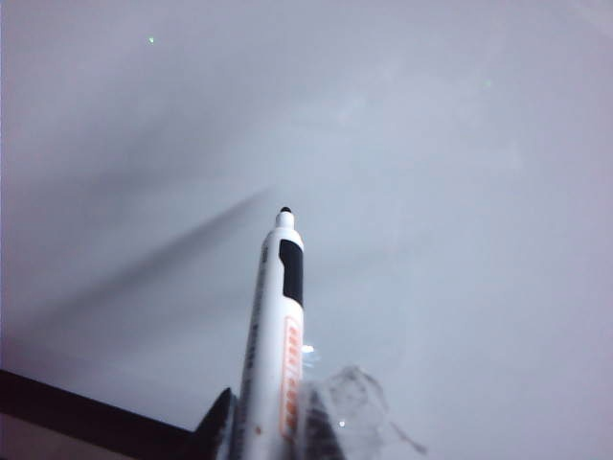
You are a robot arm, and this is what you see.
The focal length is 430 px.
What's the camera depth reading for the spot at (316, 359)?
30.4 cm.

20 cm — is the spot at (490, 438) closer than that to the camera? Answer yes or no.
No.

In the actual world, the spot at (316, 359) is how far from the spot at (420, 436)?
10.4 cm.

